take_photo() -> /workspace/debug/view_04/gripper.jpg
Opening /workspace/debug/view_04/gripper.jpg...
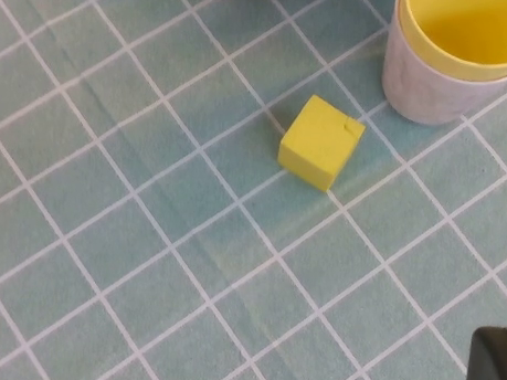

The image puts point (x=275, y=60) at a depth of 17 inches.
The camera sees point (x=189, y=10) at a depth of 17 inches.
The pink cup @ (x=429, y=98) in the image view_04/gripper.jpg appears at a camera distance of 14 inches.
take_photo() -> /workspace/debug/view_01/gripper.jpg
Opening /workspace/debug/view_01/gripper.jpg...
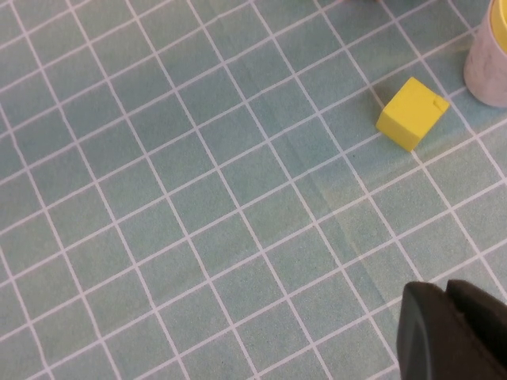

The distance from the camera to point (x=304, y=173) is 15 inches.
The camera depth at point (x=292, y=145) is 16 inches.
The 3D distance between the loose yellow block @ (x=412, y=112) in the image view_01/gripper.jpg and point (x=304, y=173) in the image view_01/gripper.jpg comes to 4 inches.
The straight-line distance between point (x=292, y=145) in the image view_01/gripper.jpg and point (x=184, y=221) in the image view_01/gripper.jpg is 4 inches.
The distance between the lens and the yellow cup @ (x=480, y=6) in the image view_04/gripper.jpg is 15 inches.
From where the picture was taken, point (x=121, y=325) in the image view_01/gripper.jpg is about 15 inches away.
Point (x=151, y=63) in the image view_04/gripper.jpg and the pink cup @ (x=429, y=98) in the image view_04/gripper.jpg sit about 7 inches from each other.
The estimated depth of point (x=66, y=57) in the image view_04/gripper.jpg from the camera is 17 inches.
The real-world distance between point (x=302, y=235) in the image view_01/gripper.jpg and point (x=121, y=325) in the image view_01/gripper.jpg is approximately 6 inches.
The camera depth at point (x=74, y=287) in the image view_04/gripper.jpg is 15 inches.
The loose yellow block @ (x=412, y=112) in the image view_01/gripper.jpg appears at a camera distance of 14 inches.
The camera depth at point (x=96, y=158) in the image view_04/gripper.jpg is 16 inches.
